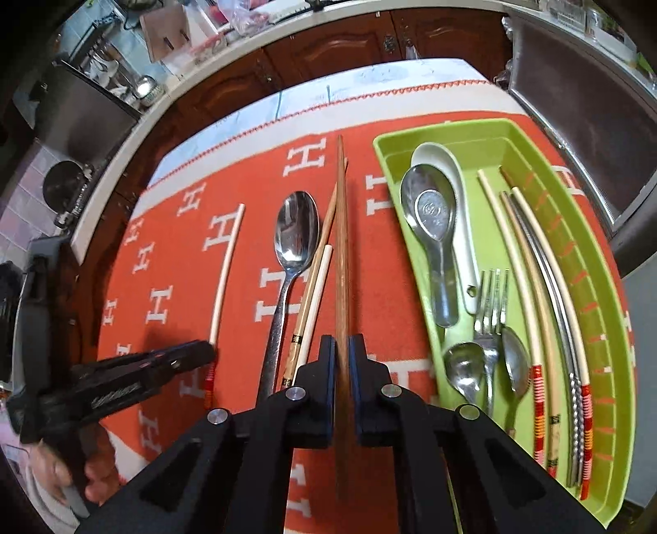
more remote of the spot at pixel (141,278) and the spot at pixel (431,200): the spot at pixel (141,278)
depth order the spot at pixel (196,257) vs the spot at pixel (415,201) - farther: the spot at pixel (196,257)
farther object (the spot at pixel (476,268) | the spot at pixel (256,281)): the spot at pixel (256,281)
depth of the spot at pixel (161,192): 13.5 in
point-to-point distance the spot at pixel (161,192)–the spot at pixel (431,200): 17.0 in
